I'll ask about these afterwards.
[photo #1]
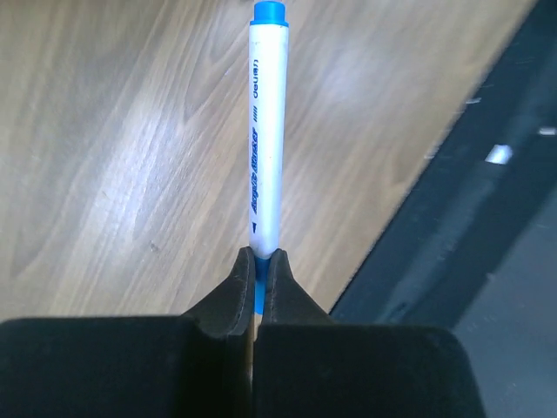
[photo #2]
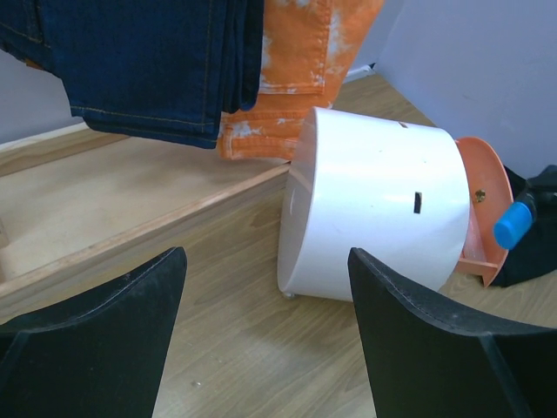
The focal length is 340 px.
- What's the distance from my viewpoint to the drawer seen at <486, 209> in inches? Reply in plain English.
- The estimated depth of the drawer seen at <486, 209> from the camera is 15.7 in.
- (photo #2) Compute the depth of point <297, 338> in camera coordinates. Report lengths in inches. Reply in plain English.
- The distance between the lens and point <297, 338> is 19.1 in.
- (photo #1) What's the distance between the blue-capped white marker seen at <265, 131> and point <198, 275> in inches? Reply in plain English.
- The blue-capped white marker seen at <265, 131> and point <198, 275> are 7.6 in apart.
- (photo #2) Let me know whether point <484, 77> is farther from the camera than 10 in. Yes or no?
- yes
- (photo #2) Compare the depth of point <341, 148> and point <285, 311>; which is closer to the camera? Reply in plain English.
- Of point <341, 148> and point <285, 311>, the shallower in depth is point <341, 148>.
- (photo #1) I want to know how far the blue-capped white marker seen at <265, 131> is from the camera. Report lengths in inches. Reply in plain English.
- Measured from the camera, the blue-capped white marker seen at <265, 131> is 4.7 in away.
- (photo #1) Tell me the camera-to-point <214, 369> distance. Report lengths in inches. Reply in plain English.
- The depth of point <214, 369> is 2.0 in.
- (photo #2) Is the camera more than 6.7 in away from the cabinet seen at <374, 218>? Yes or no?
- yes
